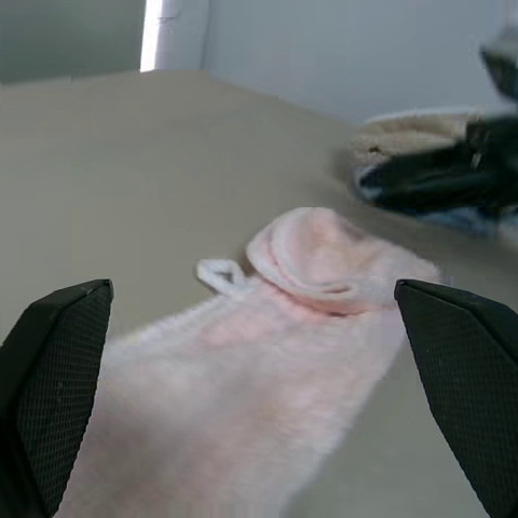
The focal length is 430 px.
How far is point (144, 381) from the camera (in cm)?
21.3
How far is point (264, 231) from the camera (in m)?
0.347
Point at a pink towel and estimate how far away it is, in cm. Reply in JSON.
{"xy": [225, 404], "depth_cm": 20.6}
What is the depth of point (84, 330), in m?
0.086
